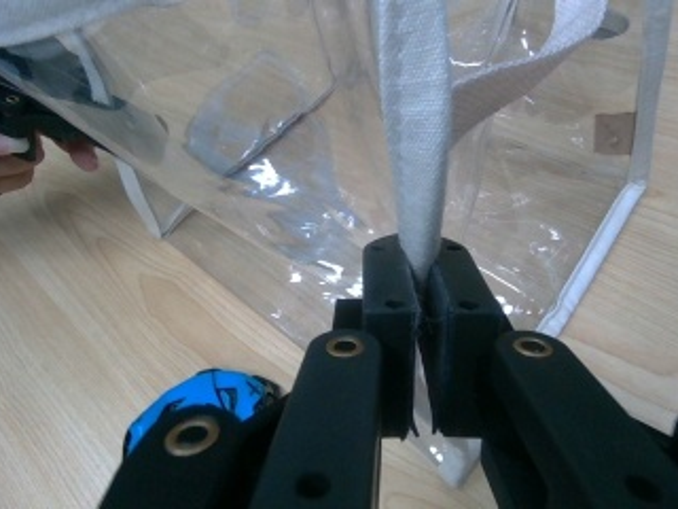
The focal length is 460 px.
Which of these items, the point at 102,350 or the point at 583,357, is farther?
the point at 102,350

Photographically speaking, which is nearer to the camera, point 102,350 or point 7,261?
point 102,350

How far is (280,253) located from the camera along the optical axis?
290 millimetres

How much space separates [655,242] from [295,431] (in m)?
0.26

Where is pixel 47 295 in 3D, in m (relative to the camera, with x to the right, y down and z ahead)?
(-0.191, 0.027, 0.312)

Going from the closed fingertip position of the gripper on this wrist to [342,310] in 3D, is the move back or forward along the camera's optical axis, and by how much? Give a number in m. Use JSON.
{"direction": "back", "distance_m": 0.017}

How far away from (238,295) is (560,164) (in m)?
0.22

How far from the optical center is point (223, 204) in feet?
1.06

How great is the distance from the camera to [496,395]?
75mm

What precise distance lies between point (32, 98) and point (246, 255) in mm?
137

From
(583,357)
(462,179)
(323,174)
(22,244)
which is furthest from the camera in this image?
(22,244)

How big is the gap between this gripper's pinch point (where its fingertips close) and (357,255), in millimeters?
166

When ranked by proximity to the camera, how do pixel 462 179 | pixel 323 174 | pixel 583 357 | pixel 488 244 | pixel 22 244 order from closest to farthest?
1. pixel 583 357
2. pixel 488 244
3. pixel 462 179
4. pixel 323 174
5. pixel 22 244

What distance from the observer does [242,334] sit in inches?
10.26

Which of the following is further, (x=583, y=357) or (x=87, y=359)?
(x=87, y=359)

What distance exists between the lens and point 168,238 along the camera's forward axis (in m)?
0.32

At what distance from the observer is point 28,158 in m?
0.26

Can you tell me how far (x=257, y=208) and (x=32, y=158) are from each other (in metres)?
0.13

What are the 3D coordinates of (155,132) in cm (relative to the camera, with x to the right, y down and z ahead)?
(-9.9, -6.6, 25.4)

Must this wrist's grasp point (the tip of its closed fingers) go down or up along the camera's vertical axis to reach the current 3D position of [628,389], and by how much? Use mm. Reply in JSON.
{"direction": "down", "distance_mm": 52}

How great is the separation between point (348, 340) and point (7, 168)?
28.9 centimetres

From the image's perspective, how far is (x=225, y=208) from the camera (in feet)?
1.05

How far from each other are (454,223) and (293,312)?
0.11m

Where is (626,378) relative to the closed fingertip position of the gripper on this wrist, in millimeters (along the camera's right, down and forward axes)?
(115, 48, 89)

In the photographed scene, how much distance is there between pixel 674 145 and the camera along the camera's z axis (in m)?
0.28

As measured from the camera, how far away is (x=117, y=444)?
0.777ft

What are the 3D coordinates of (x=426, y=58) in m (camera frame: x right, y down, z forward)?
(0.016, -0.035, 0.082)
